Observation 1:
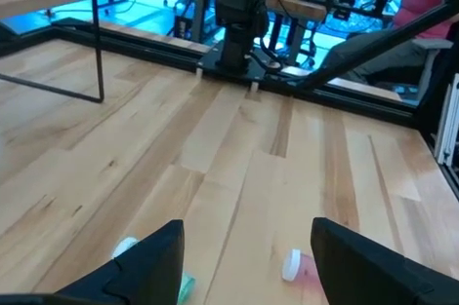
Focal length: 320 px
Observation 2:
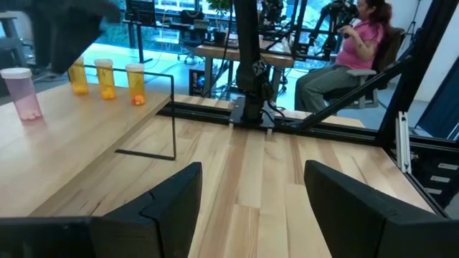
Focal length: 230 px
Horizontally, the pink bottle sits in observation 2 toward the left.
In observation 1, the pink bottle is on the right.
